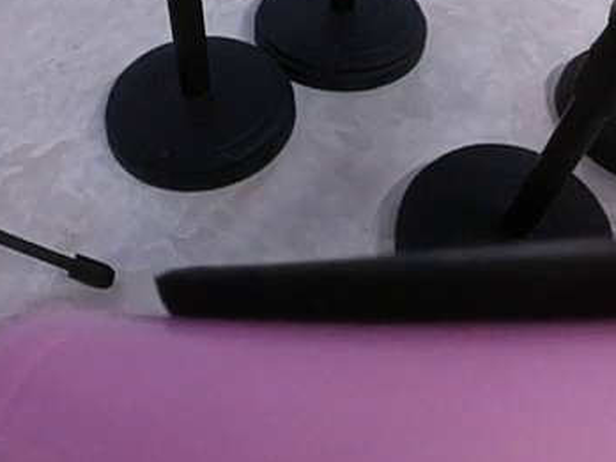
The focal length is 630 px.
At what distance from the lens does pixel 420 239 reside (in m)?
0.29

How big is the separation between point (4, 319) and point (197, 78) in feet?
0.52

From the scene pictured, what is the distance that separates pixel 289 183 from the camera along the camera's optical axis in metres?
0.33

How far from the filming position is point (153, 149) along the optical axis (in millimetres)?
323

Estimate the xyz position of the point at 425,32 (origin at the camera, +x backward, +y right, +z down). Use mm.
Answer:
(-384, 75, -128)

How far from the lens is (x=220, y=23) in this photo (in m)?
0.40

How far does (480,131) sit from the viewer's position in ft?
1.15

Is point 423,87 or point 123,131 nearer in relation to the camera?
point 123,131

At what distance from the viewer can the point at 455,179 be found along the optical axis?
12.19 inches

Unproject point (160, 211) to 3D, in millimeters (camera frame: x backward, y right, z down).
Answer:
(-318, -76, -9)

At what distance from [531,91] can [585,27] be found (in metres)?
0.10

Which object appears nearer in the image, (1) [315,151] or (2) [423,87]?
(1) [315,151]

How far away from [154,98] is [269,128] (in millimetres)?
68

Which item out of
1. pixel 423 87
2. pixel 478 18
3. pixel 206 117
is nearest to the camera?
pixel 206 117

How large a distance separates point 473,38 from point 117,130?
0.24m

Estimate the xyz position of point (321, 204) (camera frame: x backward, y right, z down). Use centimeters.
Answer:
(-32.2, 0.7, -1.4)

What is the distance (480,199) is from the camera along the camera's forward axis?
0.30m

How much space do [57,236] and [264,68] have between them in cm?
15.0

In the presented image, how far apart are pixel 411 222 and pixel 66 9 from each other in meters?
0.29

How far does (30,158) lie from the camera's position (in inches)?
13.26

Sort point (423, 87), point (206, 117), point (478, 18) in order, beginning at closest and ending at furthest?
point (206, 117), point (423, 87), point (478, 18)

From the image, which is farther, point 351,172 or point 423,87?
point 423,87

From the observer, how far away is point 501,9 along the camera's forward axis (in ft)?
1.37
